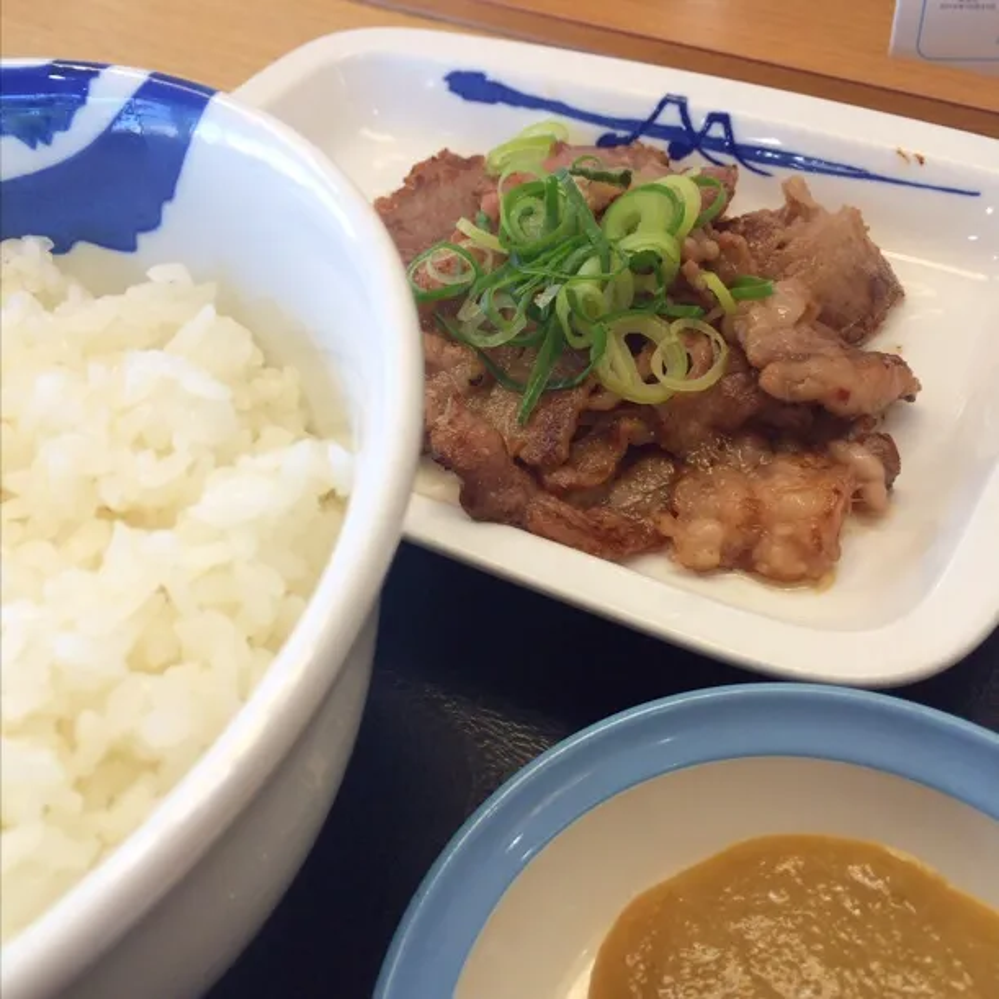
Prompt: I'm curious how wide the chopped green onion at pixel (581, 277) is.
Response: Maybe 7.5 cm.

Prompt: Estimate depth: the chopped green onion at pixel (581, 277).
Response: The chopped green onion at pixel (581, 277) sits about 37.7 cm away.

